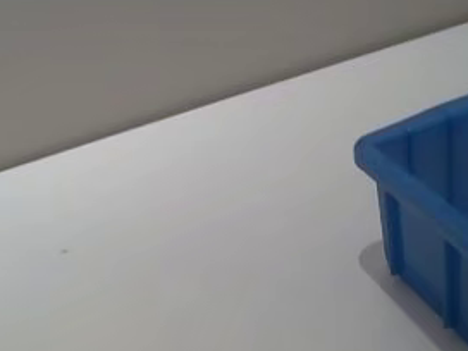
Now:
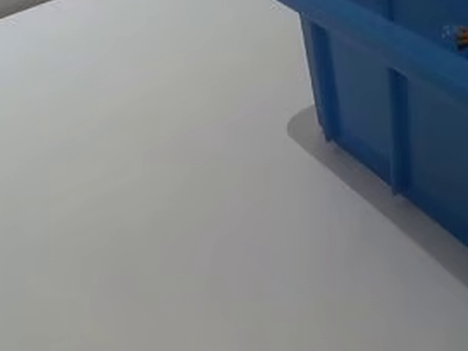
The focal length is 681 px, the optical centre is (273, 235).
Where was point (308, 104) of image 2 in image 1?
[378, 240]
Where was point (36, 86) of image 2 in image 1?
[150, 203]
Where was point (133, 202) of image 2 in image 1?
[230, 315]
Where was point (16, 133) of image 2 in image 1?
[133, 245]
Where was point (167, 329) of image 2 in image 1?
out of view
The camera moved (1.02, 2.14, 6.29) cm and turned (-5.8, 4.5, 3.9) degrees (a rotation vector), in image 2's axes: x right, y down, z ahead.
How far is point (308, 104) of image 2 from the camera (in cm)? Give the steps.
Match in image 1: (378, 240)
Lens distortion: small
With the camera's turn undone = (378, 240) rotated by (5.8, -4.5, -3.9) degrees = (322, 166)
Shift in y = 166 - 104 = 62 px
Pixels from centre = 166 - 235 = -69 px
Depth = (focal length * move down - pixels from centre * move ahead) / shift = (681 * 2.14 - (-69) * 6.29) / 62 = (1457.34 - (-434.01)) / 62 = 1891.35 / 62 = 30.5 cm
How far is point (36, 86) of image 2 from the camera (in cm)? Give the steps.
Match in image 1: (150, 203)
Lens distortion: small
With the camera's turn undone = (150, 203) rotated by (5.8, -4.5, -3.9) degrees = (88, 143)
Shift in y = 143 - 86 = 57 px
Pixels from centre = 143 - 235 = -92 px
Depth = (focal length * move down - pixels from centre * move ahead) / shift = (681 * 2.14 - (-92) * 6.29) / 57 = (1457.34 - (-578.68)) / 57 = 2036.02 / 57 = 35.7 cm
